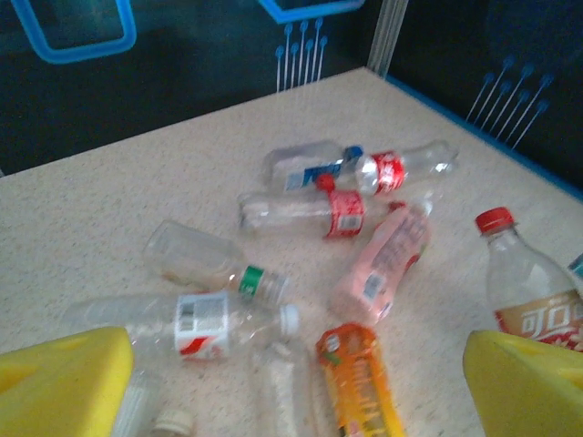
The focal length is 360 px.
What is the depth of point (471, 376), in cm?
9.0
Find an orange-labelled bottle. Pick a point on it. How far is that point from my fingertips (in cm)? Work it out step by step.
Where the fingertips would meet: pixel (296, 348), depth ≈ 9.3 cm
Orange-labelled bottle: pixel (360, 382), depth ≈ 31.5 cm
Ahead = object depth - fingertip depth = 31.5 - 9.3 = 22.2 cm
Right of the fingertips ≈ 6.0 cm
Down from the fingertips ≈ 11.3 cm
Straight-line distance = √(ahead² + right² + down²) = √(22.2² + 6.0² + 11.3²) = 25.6 cm
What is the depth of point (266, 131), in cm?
64.9
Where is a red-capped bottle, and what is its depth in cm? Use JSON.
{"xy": [533, 292], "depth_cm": 28.8}
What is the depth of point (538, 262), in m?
0.294
